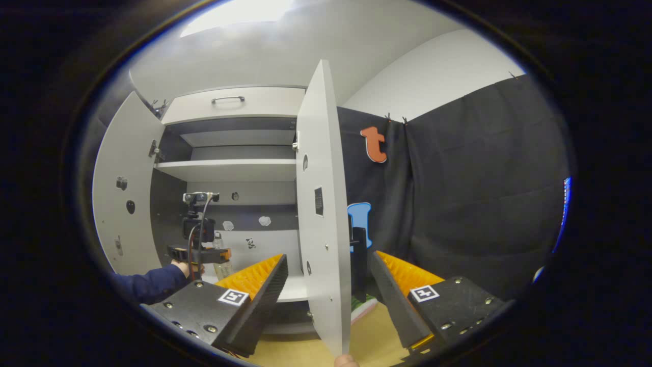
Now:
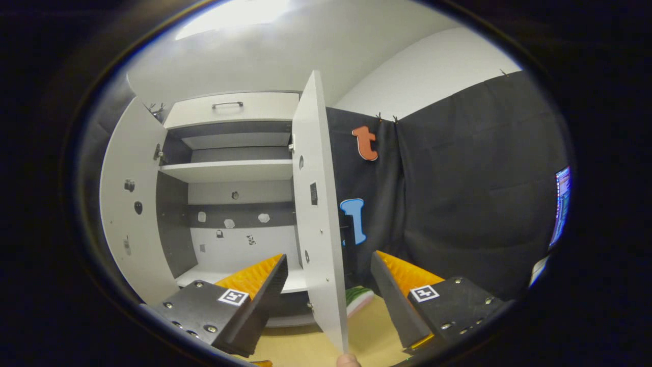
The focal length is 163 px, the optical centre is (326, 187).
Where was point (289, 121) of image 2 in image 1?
[293, 117]
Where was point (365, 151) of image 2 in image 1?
[374, 153]
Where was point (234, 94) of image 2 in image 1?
[236, 89]
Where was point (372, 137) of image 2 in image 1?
[380, 139]
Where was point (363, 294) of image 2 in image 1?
[366, 302]
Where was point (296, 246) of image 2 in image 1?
[297, 252]
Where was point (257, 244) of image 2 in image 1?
[257, 248]
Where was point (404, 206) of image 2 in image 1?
[412, 210]
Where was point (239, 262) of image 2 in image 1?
[237, 266]
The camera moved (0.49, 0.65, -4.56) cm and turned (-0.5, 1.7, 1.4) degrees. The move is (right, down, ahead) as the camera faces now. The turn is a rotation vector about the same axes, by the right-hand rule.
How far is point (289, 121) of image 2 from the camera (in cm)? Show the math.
In image 1: (293, 117)
Lens distortion: too large to triangulate
Depth by eye ≈ 50.8 cm
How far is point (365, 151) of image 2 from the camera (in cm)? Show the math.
In image 1: (374, 153)
Lens distortion: too large to triangulate
Depth by eye ≈ 106.7 cm
